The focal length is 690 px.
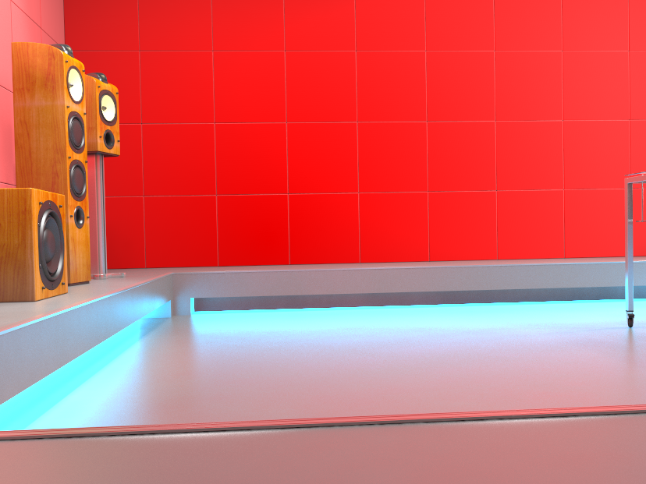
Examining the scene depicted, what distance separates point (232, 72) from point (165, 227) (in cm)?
118

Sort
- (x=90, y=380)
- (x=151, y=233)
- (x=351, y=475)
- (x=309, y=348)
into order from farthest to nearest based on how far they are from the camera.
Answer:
(x=151, y=233) → (x=309, y=348) → (x=90, y=380) → (x=351, y=475)

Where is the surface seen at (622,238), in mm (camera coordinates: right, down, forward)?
(2196, -22, 5067)

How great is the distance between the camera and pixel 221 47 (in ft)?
15.9

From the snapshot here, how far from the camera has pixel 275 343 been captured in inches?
113

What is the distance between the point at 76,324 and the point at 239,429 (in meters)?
1.49

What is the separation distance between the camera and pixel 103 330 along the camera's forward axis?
232 centimetres

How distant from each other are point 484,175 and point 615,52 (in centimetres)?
132

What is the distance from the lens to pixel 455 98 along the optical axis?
496 cm

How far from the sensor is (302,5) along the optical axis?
4876 millimetres

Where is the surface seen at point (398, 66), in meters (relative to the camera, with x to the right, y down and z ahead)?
(0.53, -1.24, 4.93)

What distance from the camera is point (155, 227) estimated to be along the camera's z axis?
15.8ft

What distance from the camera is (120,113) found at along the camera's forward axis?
188 inches

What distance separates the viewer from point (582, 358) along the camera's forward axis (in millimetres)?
2374

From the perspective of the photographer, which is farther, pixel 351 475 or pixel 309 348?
pixel 309 348

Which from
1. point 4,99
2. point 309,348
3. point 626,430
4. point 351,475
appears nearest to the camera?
point 351,475

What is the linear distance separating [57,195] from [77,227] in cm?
60

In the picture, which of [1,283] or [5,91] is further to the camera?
[5,91]

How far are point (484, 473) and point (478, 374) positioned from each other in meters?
1.67

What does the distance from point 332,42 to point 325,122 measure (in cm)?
56

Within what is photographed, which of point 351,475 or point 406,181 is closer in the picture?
point 351,475

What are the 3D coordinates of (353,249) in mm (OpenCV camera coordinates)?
(213, 51, 4913)

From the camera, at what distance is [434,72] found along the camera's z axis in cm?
495
